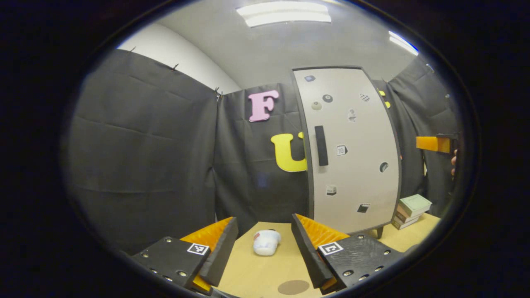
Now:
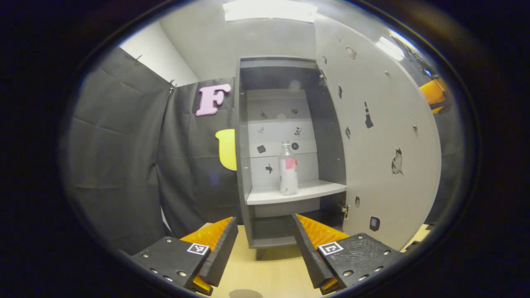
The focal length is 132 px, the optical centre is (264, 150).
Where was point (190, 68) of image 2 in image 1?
[229, 75]
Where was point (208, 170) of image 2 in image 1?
[265, 173]
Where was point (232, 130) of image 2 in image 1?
[287, 135]
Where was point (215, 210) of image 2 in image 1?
[269, 210]
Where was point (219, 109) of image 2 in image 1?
[271, 115]
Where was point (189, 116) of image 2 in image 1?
[243, 122]
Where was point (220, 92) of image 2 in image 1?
[269, 98]
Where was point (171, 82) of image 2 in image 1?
[216, 90]
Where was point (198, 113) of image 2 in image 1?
[251, 119]
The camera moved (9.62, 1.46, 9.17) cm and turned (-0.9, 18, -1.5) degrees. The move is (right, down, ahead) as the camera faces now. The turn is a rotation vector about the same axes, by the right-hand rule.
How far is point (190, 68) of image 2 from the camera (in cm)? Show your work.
Same point in image 1: (229, 75)
Lens distortion: too large to triangulate
Depth ≈ 199.3 cm
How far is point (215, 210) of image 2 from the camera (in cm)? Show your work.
Same point in image 1: (269, 210)
Lens distortion: too large to triangulate
Depth ≈ 85.0 cm
